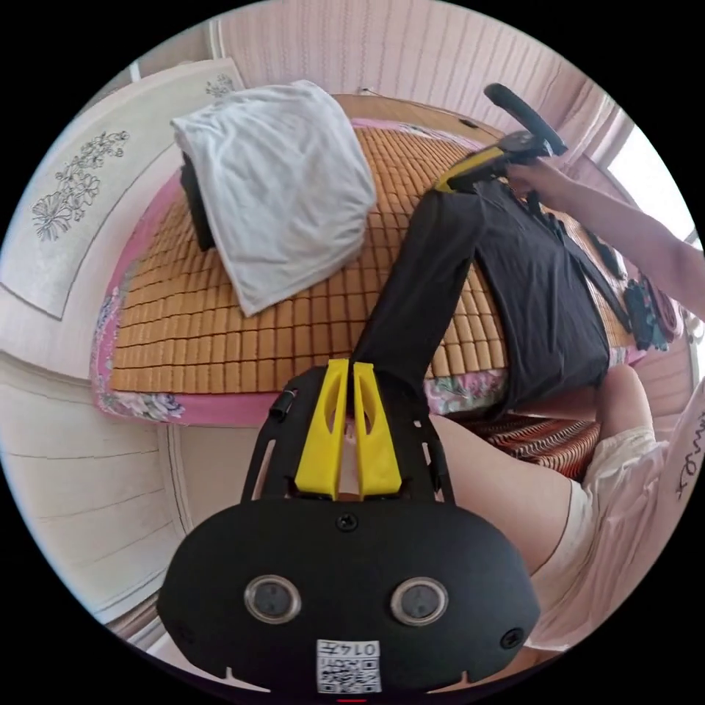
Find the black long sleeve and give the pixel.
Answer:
[546,286]

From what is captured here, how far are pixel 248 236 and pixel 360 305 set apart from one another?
0.198m

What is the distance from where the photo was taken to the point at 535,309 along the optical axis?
32.2 cm

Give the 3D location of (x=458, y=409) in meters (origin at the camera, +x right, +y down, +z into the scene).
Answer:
(0.170, 0.084, 0.317)

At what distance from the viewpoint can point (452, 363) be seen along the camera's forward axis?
0.939 feet

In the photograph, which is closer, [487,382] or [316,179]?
[316,179]

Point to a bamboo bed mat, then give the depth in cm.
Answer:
(221,338), 28.1 cm

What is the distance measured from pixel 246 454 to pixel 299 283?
0.851m

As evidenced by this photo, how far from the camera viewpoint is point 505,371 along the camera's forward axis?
0.297 m

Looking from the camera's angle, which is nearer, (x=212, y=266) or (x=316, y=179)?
(x=316, y=179)

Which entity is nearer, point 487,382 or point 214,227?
point 214,227

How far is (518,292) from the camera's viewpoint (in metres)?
0.328

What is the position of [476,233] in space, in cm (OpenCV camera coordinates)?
(24.7, -25.9, 33.7)

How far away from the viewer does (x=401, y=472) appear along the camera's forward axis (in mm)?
64

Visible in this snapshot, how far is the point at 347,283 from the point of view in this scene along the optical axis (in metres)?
0.306

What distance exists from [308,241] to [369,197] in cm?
12.3

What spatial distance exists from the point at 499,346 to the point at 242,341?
0.407 m

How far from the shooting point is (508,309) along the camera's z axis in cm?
31.1

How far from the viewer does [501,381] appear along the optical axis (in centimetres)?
30.2
